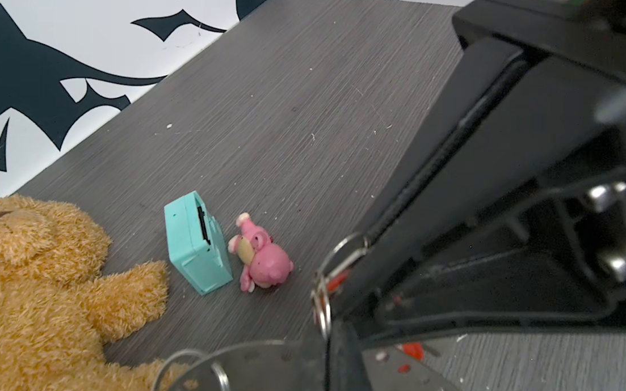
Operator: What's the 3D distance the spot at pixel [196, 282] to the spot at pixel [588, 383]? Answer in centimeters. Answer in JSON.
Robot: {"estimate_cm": 28.4}
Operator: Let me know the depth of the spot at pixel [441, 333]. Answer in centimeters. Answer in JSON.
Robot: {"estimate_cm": 10.4}
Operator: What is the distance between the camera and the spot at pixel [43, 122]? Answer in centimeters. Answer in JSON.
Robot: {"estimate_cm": 53.4}
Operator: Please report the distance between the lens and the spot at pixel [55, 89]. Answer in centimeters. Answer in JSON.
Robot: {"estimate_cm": 53.1}
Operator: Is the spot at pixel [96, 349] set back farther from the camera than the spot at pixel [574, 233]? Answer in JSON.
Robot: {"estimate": true}
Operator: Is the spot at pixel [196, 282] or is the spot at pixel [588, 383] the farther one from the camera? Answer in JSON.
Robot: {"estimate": "spot at pixel [196, 282]"}
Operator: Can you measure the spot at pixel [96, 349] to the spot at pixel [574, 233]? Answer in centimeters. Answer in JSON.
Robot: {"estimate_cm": 32.3}
